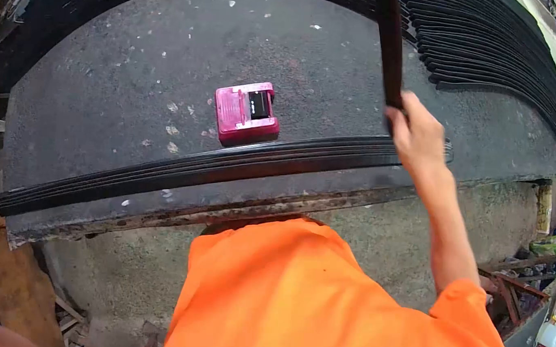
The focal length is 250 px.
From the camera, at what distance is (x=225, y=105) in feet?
1.448

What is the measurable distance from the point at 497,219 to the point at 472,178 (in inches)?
65.45

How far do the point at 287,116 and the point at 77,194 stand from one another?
483 mm

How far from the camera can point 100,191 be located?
42.0 centimetres

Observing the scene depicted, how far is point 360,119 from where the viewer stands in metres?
0.498

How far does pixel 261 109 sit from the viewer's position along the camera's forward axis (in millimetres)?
452

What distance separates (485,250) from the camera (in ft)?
4.898

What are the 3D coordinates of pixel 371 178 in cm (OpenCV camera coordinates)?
(19.4, 0.6, 50.0)

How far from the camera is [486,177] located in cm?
54.6

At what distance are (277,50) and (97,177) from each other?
1.521ft

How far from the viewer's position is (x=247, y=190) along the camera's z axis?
0.466 metres

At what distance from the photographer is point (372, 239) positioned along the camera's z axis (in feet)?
4.491

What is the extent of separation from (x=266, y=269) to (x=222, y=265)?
0.070 meters

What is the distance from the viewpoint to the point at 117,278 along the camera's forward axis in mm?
1177

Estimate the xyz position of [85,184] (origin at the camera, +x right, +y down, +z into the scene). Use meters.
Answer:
(-0.413, 0.006, 0.420)

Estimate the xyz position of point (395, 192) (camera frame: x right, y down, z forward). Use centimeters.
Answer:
(26.8, 3.7, 52.7)
